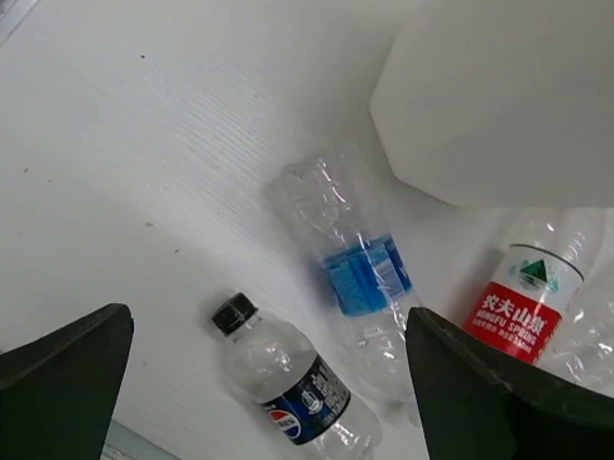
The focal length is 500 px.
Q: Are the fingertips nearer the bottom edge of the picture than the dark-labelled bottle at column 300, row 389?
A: No.
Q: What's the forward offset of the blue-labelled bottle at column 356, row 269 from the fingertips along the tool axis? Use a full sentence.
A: The approach-axis offset between the TCP and the blue-labelled bottle at column 356, row 269 is 13.6 centimeters.
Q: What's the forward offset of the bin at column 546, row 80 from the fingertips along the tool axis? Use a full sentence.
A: The approach-axis offset between the TCP and the bin at column 546, row 80 is 10.6 centimeters.
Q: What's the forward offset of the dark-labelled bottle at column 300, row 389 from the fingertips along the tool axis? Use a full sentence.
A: The approach-axis offset between the TCP and the dark-labelled bottle at column 300, row 389 is 6.8 centimeters.
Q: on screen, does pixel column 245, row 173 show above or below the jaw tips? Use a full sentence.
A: In the shot, pixel column 245, row 173 is above the jaw tips.
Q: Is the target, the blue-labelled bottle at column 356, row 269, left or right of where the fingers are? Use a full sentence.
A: In this image, the blue-labelled bottle at column 356, row 269 sits on the gripper's right.
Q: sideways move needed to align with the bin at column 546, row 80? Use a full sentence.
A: Laterally, the bin at column 546, row 80 lies away from the gripper tips by 11.3 centimeters to the right.
